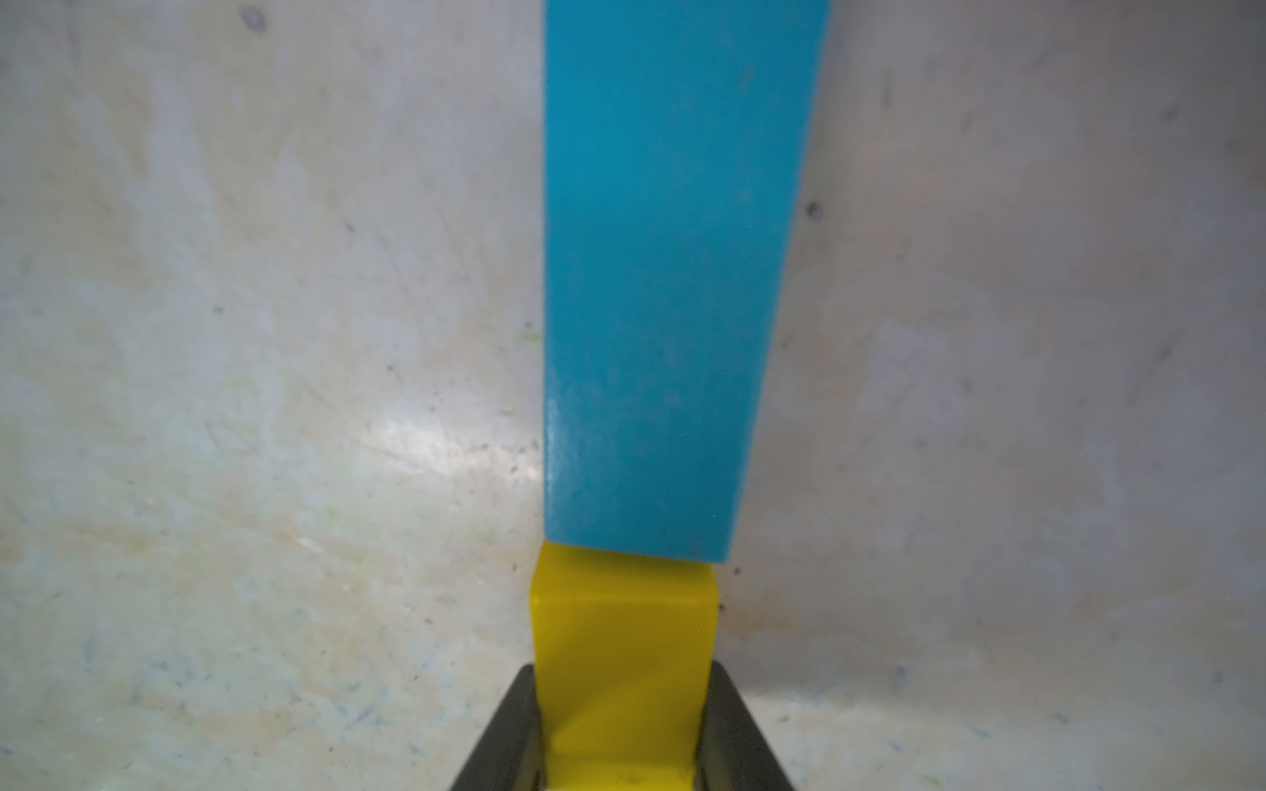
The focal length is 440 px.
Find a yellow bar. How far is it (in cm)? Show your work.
Position in the image: (622, 611)
Endpoints: (535, 664), (706, 687)
Size in the image = sqrt((706 - 535)**2 + (687 - 664)**2) = 173 px
Real size ~ 2.8 cm
Distance = focal length * real size / size in the image = 440 * 2.8 / 173 = 7.1 cm
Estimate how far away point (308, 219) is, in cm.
6.8
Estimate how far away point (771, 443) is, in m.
0.07
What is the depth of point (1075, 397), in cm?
6.6
